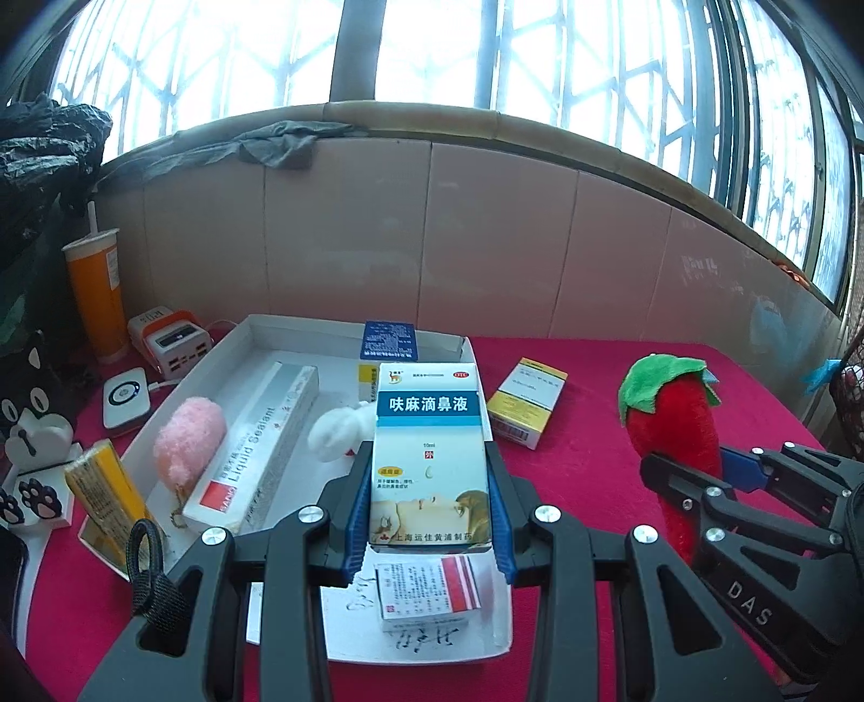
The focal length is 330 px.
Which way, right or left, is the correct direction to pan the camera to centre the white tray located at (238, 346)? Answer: left
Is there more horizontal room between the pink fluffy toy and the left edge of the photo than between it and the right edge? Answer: no
